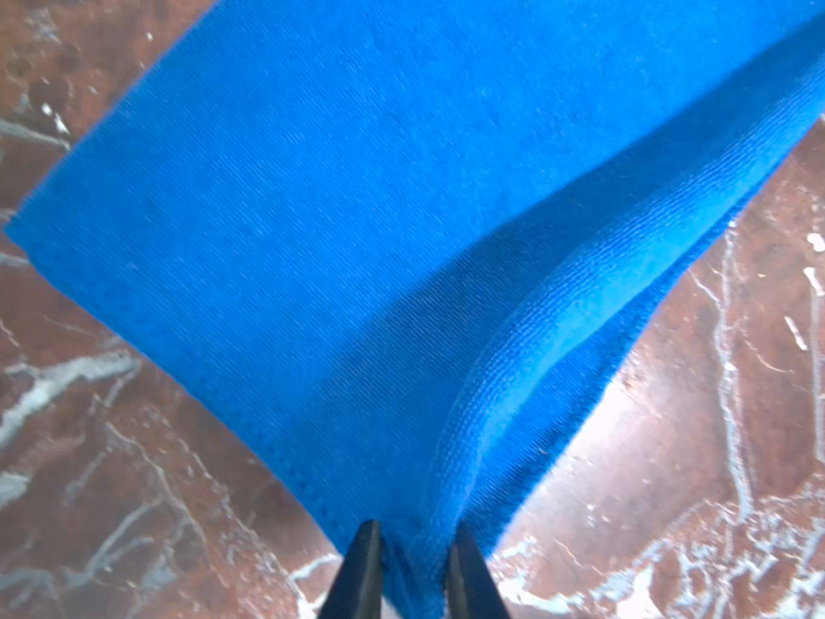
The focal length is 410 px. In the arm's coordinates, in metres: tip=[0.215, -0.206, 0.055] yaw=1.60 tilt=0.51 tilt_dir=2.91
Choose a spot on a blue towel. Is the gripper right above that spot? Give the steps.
Blue towel: pixel (372, 203)
Where the gripper would land: (412, 547)
Error right in the image ≈ -0.009 m
Error up in the image ≈ 0.085 m
Image right, in the arm's axes = (cos(yaw), sin(yaw)) = (cos(1.60), sin(1.60)) = (-0.029, 1.000)
Image up, in the arm's axes = (-sin(yaw), cos(yaw)) = (-1.000, -0.029)
Move = error right * image right + error up * image up = -0.009 * (-0.029, 1.000) + 0.085 * (-1.000, -0.029) = (-0.085, -0.011) m
Goal = tip + move = (0.215, -0.206) + (-0.085, -0.011) = (0.130, -0.217) m
Length of the move = sqrt((-0.085)^2 + (-0.011)^2) = 0.086 m
Lined up (within 0.02 m)? 0.086 >= 0.02, so no
